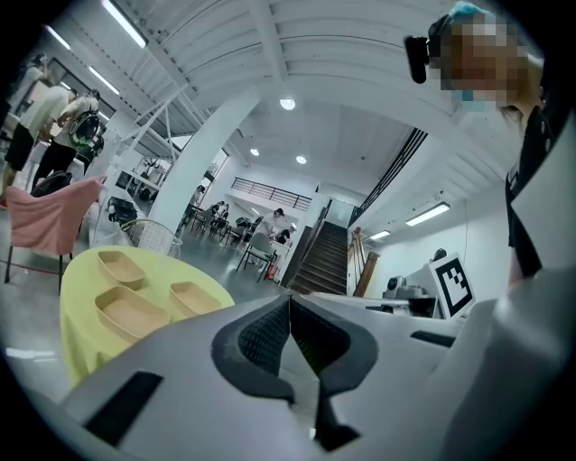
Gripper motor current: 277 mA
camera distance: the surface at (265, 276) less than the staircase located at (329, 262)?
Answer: yep
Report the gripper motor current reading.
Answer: The gripper motor current is 277 mA.
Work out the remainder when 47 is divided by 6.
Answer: The remainder is 5.
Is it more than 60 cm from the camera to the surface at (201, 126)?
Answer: yep
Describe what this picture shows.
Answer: A wide-angle view past a gripper's dark jaws shows a large white indoor space with a yellow table holding three tan trays, a staircase, and several people.
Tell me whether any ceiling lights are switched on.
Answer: Yes, several are on.
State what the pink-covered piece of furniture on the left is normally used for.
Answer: Sitting on.
